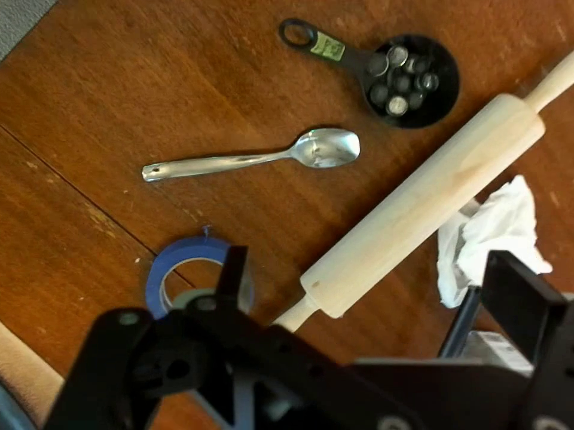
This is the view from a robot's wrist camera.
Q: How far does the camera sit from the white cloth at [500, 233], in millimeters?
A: 473 mm
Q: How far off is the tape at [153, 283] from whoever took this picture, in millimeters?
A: 432 mm
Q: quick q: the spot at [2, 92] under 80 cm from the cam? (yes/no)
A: Yes
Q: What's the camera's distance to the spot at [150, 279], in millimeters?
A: 431 mm
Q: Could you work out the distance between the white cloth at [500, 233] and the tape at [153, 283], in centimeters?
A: 36.6 cm
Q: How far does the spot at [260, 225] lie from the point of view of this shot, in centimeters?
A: 45.8 cm
